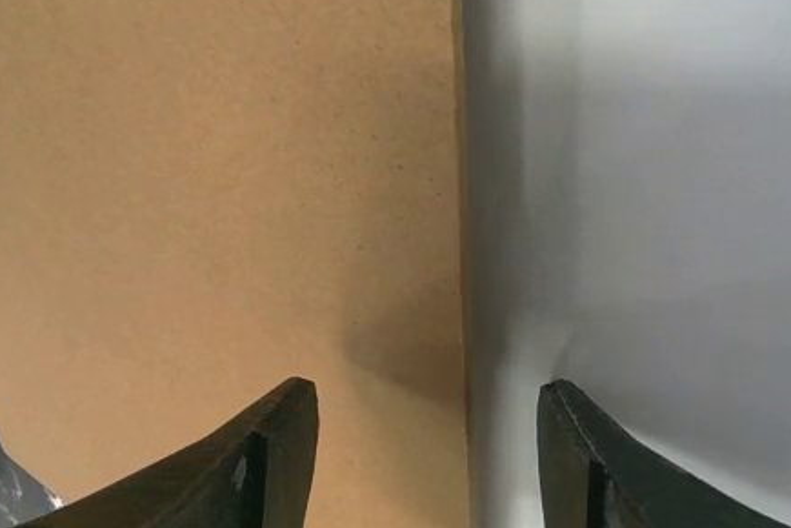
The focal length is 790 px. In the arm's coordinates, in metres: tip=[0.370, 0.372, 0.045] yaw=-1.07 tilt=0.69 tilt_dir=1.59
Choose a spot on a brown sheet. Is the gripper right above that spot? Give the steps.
Brown sheet: at (131, 40)
Going straight down, the gripper lands at: (467, 357)
Offset right in the picture ≈ -0.089 m
Offset up in the picture ≈ 0.050 m
Picture right, in the arm's axes = (cos(yaw), sin(yaw)) = (cos(-1.07), sin(-1.07)) = (0.480, -0.877)
Picture up, in the arm's axes = (-sin(yaw), cos(yaw)) = (0.877, 0.480)
Move = offset right · picture right + offset up · picture up = -0.089 · (0.480, -0.877) + 0.050 · (0.877, 0.480) = (0.001, 0.102) m
New position = tip + move = (0.370, 0.372) + (0.001, 0.102) = (0.371, 0.474) m
Distance to move = √(0.001² + 0.102²) = 0.102 m
Lined up (within 0.02 m)? 0.102 ≥ 0.02, so no
